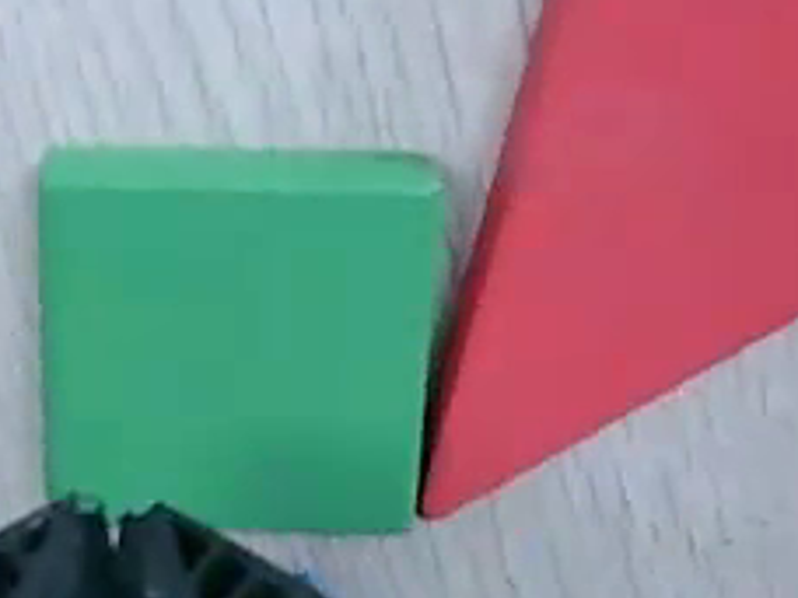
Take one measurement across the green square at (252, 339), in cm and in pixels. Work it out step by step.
Real size ≈ 3.6 cm
Edges: (39, 334), (434, 344)
Apparent size = √((434 − 39)² + (344 − 334)²) = 395 px
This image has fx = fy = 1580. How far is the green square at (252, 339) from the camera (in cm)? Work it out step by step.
Distance from the camera = focal length × real size / apparent size = 1580 × 3.6 / 395 = 14.4 cm
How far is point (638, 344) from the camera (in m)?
0.148
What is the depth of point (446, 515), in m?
0.161
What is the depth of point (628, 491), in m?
0.160
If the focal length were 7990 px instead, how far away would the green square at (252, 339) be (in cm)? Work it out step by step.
Distance from the camera = focal length × real size / apparent size = 7990 × 3.6 / 395 = 72.8 cm
